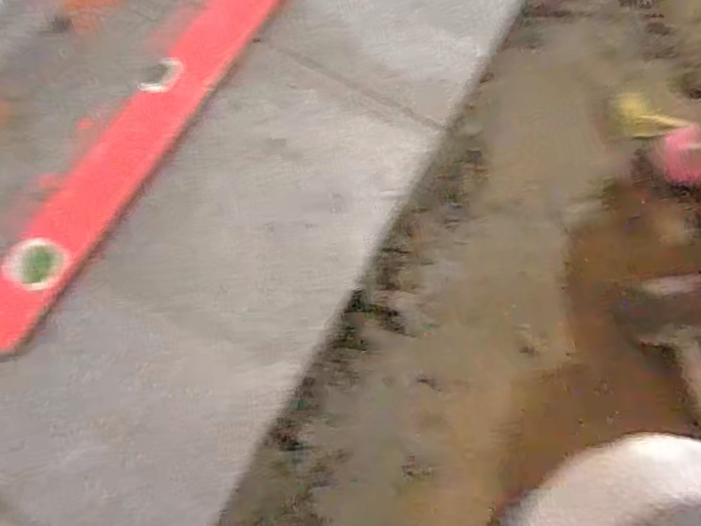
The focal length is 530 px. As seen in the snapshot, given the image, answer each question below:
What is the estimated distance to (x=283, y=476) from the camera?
47.8 centimetres

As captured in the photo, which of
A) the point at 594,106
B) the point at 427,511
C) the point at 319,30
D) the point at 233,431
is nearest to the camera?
the point at 233,431

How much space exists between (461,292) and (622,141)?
285 millimetres

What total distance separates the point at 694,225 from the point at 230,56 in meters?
0.536

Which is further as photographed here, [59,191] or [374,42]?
[374,42]

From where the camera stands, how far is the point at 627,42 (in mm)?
680

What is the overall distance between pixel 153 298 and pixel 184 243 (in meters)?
0.058

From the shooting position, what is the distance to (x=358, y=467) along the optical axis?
0.511 m

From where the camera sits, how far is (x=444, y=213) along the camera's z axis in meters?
0.562

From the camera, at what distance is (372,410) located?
1.717ft

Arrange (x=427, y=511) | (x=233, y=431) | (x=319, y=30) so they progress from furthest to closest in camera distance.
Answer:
(x=319, y=30) > (x=427, y=511) > (x=233, y=431)

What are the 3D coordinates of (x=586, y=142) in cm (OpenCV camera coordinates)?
(27.8, -14.4, 63.6)

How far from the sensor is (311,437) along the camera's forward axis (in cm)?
49.4

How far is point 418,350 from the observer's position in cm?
54.3

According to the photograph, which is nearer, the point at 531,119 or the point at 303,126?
the point at 303,126

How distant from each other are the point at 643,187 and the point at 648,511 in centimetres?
54.4

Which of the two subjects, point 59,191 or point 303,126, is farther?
point 303,126

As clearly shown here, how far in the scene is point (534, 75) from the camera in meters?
0.624

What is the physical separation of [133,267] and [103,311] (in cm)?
4.7

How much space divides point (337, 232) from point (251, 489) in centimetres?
24.4

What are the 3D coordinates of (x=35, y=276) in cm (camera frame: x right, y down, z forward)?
(-28.4, 1.2, 45.8)

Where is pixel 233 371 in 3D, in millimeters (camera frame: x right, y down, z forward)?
(-105, 96, 471)

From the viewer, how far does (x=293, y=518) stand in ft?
1.569
